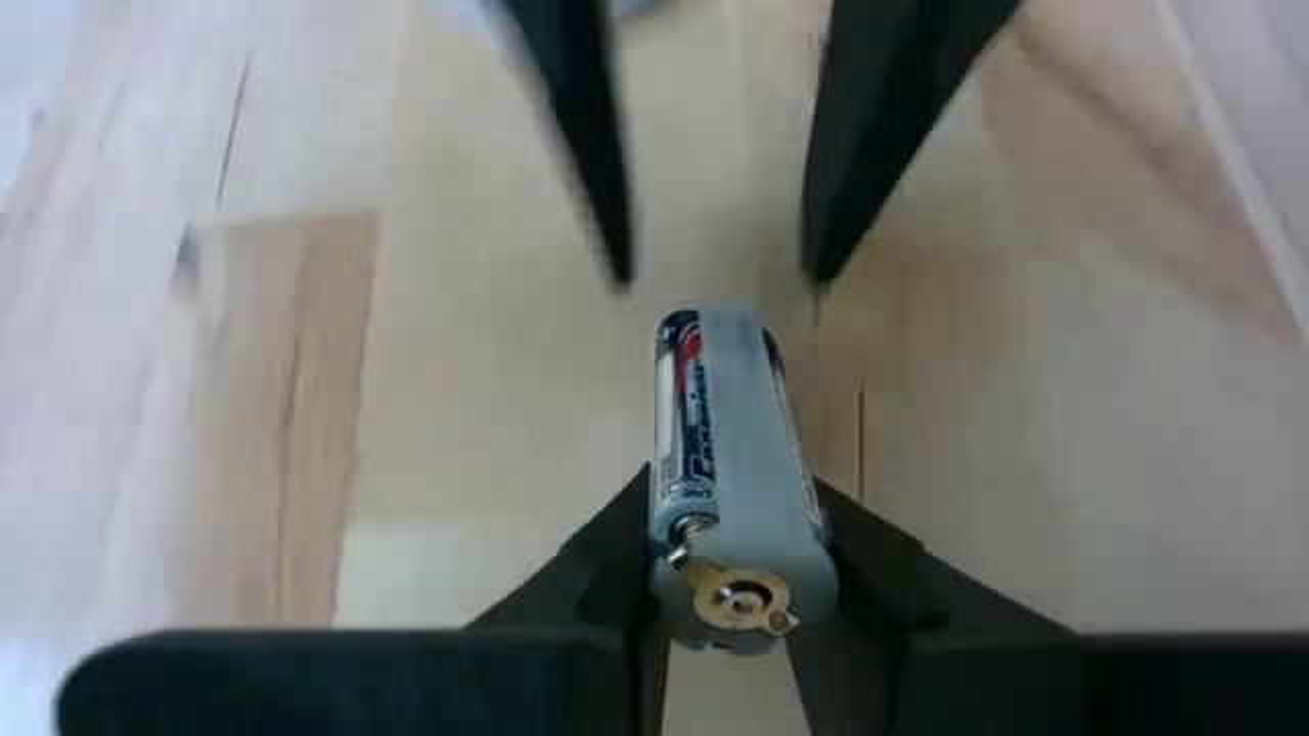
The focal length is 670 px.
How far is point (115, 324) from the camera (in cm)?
14.3
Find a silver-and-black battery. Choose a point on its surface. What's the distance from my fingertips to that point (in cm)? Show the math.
Where the fingertips would meet: at (722, 490), depth: about 11.0 cm
Silver-and-black battery: at (743, 579), depth: about 7.0 cm
Ahead = object depth - fingertip depth = 7.0 - 11.0 = -4.0 cm
Right of the fingertips: about -0.1 cm
Down from the fingertips: about 0.3 cm
Straight-line distance = sqrt(ahead^2 + right^2 + down^2) = sqrt((-4.0)^2 + (-0.1)^2 + 0.3^2) = 4.0 cm
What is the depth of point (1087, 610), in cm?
10.9
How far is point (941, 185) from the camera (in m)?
0.142
